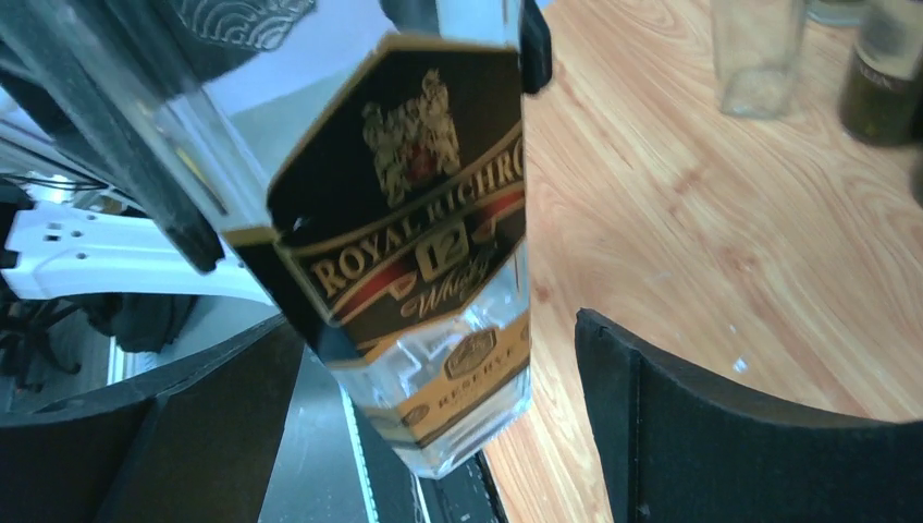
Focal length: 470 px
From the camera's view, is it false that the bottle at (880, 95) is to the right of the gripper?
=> No
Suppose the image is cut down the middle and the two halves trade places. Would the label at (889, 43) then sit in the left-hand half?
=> Yes
